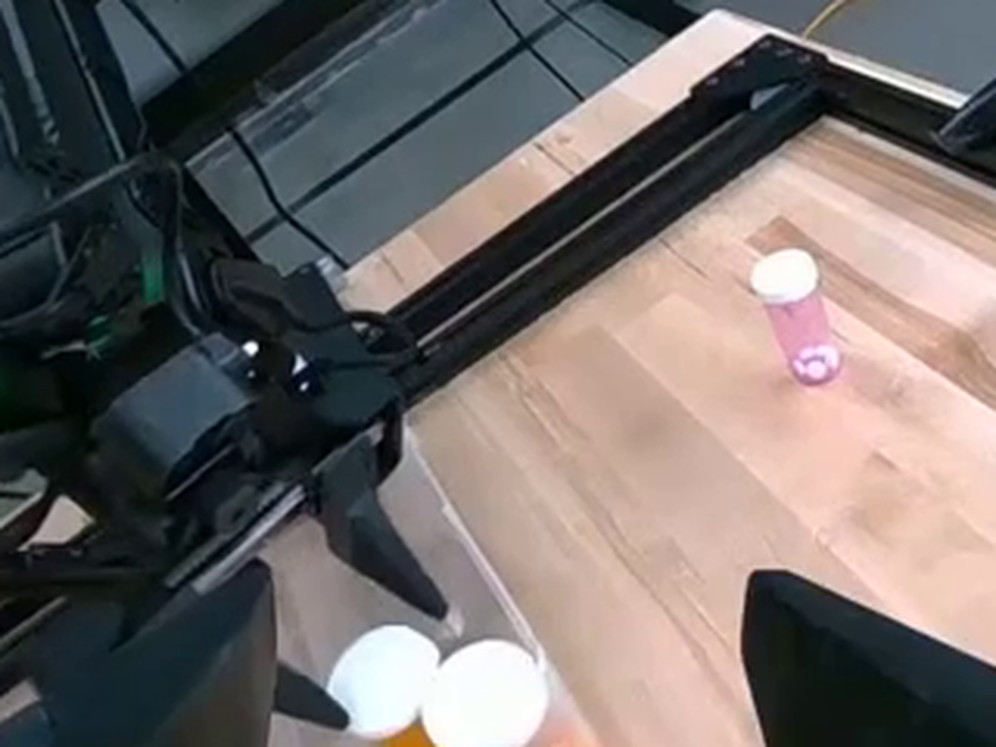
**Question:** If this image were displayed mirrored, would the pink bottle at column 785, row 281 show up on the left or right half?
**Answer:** Left.

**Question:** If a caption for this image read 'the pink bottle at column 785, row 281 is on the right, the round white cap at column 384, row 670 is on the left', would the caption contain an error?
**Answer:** No.

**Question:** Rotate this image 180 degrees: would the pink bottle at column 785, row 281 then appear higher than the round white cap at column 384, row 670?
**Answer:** No.

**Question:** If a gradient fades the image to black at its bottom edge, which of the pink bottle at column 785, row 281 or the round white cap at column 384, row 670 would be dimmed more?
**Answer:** The round white cap.

